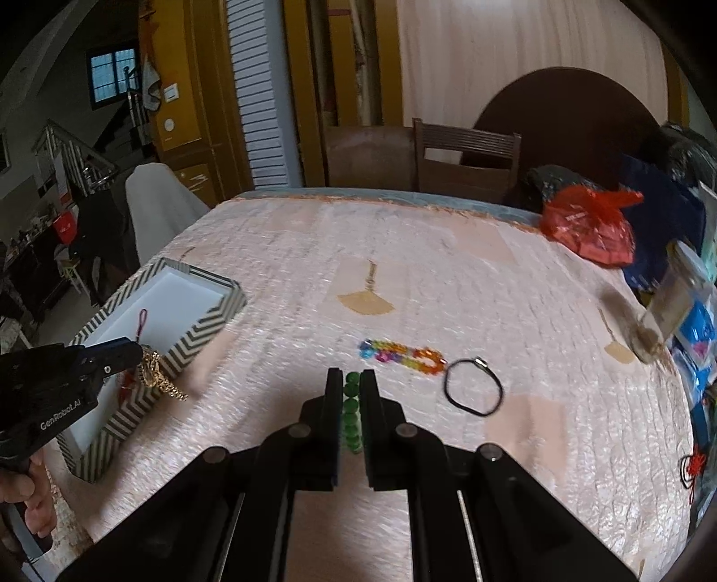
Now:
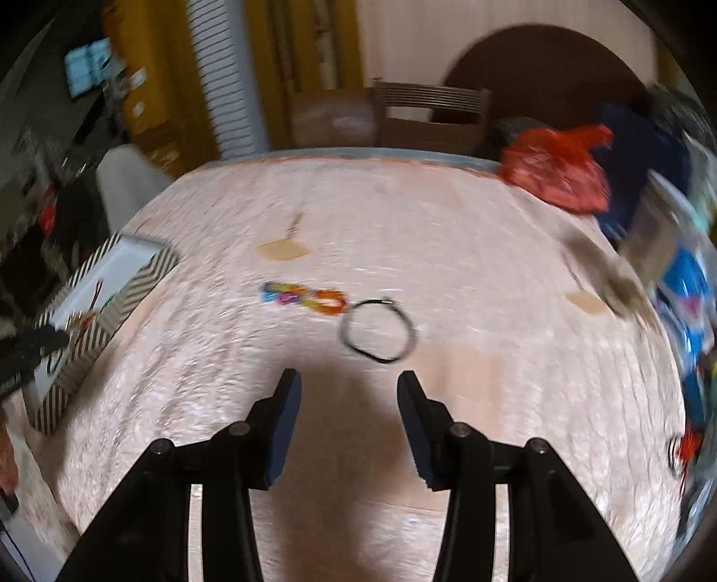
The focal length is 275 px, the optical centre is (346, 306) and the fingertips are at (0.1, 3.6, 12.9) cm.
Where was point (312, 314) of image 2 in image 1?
[412, 372]
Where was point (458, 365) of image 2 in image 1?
[537, 414]
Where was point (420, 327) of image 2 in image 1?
[505, 383]
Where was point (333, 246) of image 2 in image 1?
[416, 303]
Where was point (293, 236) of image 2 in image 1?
[374, 289]
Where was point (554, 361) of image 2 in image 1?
[599, 405]
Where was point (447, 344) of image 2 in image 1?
[527, 398]
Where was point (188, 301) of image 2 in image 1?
[271, 350]
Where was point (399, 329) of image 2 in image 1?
[490, 386]
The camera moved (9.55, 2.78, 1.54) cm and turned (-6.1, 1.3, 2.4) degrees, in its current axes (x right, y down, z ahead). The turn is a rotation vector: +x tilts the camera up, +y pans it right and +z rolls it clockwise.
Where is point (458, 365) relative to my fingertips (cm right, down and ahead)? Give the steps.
Same point in image 1: (537, 414)
Lens distortion: too large to triangulate
Depth by eye ≈ 20.8 cm
Right of the camera ≈ 9.1 cm
Down from the camera ≈ 4.8 cm
From the fingertips = (right, down, depth) - fingertips = (9.1, 4.8, 20.8) - (0.1, 3.6, 12.9) = (9.0, 1.2, 7.9) cm
If I closed now, would that point be between the fingertips? no
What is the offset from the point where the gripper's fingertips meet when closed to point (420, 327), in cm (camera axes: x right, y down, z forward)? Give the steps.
Same point in image 1: (505, 383)
Lens distortion: too large to triangulate
Depth by eye ≈ 23.7 cm
Right of the camera ≈ 6.5 cm
Down from the camera ≈ 1.9 cm
From the fingertips = (right, down, depth) - fingertips = (6.5, 1.9, 23.7) - (0.1, 3.6, 12.9) = (6.4, -1.7, 10.8) cm
If I closed now, would that point be between the fingertips? no
